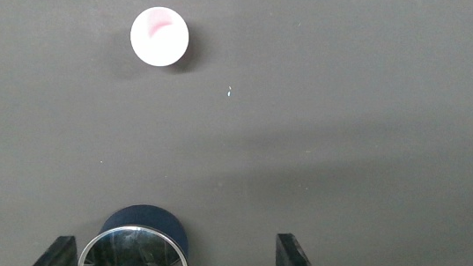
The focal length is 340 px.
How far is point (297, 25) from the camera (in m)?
0.522
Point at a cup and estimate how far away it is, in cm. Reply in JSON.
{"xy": [159, 35], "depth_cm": 50.7}
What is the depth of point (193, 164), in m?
0.573
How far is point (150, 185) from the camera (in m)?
0.581
